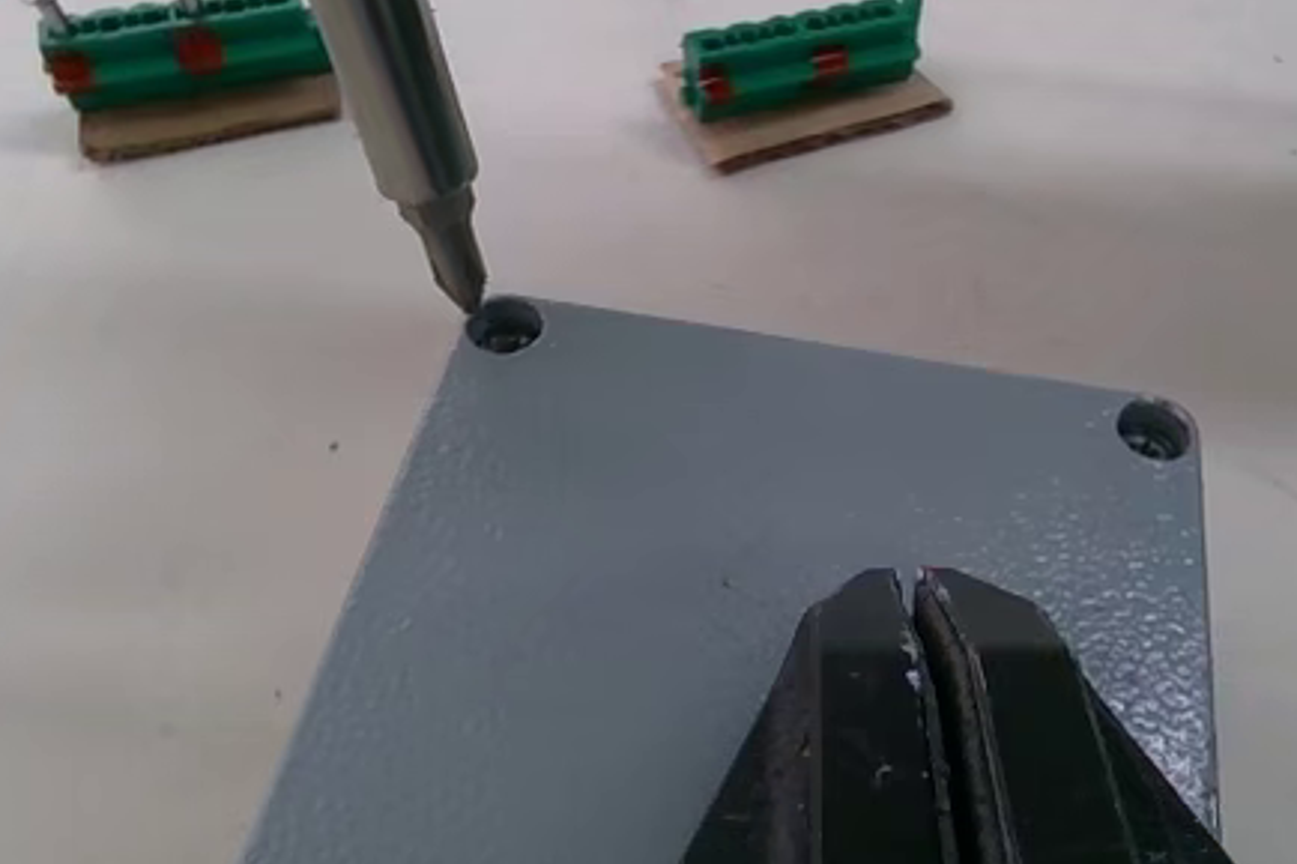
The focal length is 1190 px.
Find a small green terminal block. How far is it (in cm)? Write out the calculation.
Location: (757, 67)
Edges: (795, 17), (812, 93)
Span in the image = sqrt((812 - 795)**2 + (93 - 17)**2) = 78 px
Real span ~ 1.4 cm
Depth = focal length * real span / span in the image = 1190 * 1.4 / 78 = 21.4 cm
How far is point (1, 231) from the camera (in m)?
0.19
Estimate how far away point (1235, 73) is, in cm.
25.3
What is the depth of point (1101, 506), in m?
0.11
